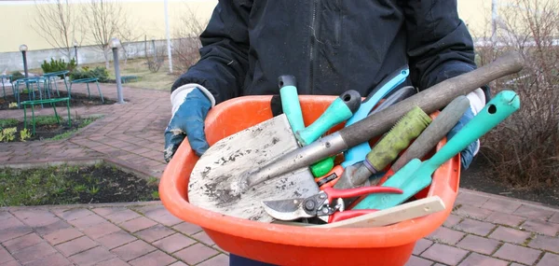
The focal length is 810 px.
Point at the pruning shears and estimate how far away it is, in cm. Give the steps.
Location: (323, 204)
Opposite edges: (267, 212), (402, 191)
Span in the image = sqrt((402 - 267)^2 + (212 - 191)^2) = 137 px
Real span ≈ 19.9 cm
Distance from the camera = focal length * real span / span in the image = 810 * 19.9 / 137 = 117.7 cm
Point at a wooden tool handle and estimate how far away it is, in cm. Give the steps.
Location: (432, 97)
Opposite edges: (343, 138), (522, 58)
Span in the image = sqrt((522 - 343)^2 + (138 - 58)^2) = 196 px
Real span ≈ 31.3 cm
Distance from the camera = focal length * real span / span in the image = 810 * 31.3 / 196 = 129.4 cm
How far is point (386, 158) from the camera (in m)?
1.26
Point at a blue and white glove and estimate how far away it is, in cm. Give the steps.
Location: (466, 119)
Opposite edges: (463, 167), (476, 89)
Span in the image = sqrt((476 - 463)^2 + (167 - 89)^2) = 79 px
Real span ≈ 12.5 cm
Distance from the camera = focal length * real span / span in the image = 810 * 12.5 / 79 = 128.2 cm
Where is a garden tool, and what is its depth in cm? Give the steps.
Location: (288, 161)
Opposite edges: (187, 195), (523, 61)
Span in the image = sqrt((523 - 187)^2 + (195 - 61)^2) = 362 px
Real span ≈ 57.6 cm
Distance from the camera = focal length * real span / span in the image = 810 * 57.6 / 362 = 128.9 cm
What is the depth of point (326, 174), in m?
1.30
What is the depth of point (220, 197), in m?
1.26
